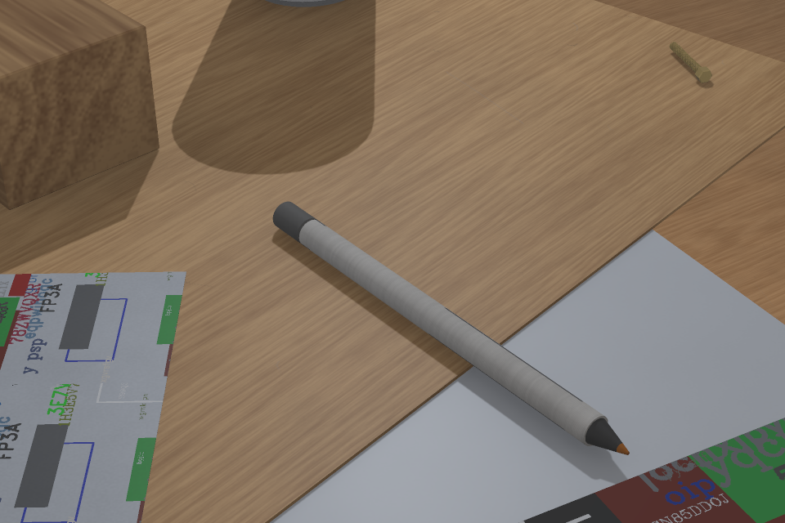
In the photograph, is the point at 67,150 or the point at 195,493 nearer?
the point at 195,493

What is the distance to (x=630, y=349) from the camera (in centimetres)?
40.9

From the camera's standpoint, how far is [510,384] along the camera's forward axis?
1.271ft

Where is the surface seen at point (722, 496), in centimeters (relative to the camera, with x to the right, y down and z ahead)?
(6.5, 4.6, 30.3)

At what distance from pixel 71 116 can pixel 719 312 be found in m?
0.201

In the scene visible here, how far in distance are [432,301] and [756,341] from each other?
8.7cm

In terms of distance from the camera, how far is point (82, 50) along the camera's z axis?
0.460 meters

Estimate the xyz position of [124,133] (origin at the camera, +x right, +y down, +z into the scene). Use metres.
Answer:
(-0.084, -0.040, 0.484)

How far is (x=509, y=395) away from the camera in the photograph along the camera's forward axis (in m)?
0.393

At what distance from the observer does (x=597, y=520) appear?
0.298 metres

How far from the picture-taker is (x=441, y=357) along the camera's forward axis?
405 mm

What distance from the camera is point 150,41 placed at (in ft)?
1.840

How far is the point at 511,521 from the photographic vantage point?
356 mm

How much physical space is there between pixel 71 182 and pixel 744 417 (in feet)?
0.718

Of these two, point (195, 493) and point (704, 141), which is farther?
point (704, 141)

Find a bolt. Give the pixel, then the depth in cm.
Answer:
(699,70), 52.7 cm

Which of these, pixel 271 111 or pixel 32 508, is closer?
pixel 32 508

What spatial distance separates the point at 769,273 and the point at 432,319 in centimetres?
133.0
